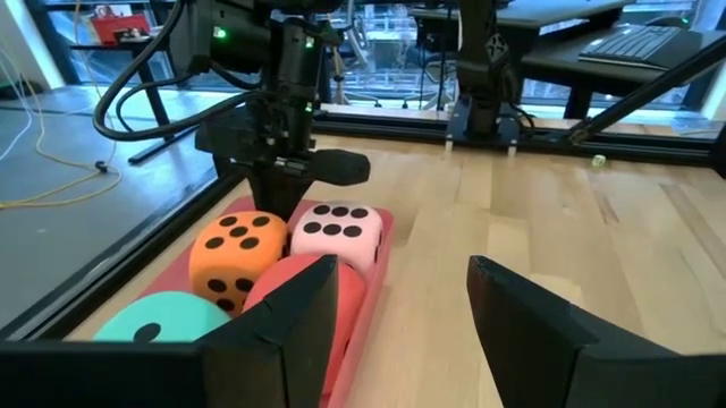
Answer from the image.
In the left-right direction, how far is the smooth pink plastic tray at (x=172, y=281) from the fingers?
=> I'd say 18.9 cm left.
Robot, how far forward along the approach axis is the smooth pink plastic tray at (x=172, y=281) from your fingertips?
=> 19.5 cm.
